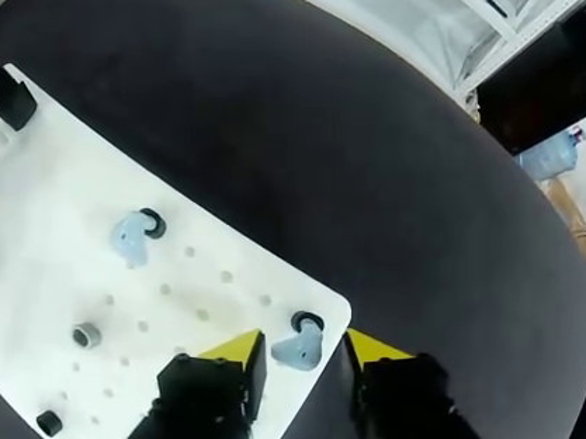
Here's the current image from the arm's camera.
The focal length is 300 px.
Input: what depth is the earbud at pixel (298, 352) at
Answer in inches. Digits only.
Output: 3.7
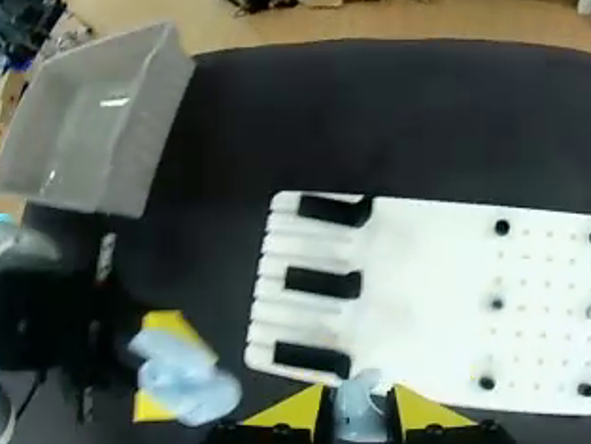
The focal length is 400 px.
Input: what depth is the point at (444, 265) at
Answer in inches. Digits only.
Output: 11.5
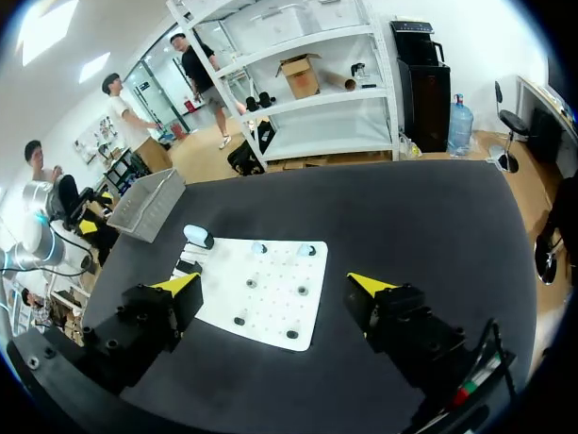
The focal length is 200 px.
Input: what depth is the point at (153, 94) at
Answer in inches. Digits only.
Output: 115.9
